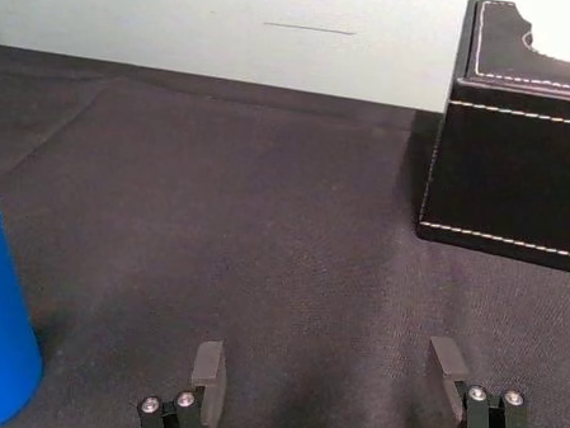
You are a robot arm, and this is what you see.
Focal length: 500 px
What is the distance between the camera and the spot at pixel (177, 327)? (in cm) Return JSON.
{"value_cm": 23.2}
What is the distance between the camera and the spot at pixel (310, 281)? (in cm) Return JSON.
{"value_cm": 25.4}
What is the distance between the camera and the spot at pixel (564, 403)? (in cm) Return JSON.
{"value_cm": 20.3}
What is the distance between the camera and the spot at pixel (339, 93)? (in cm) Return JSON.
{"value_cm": 68.1}
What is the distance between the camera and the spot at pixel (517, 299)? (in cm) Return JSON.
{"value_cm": 24.6}
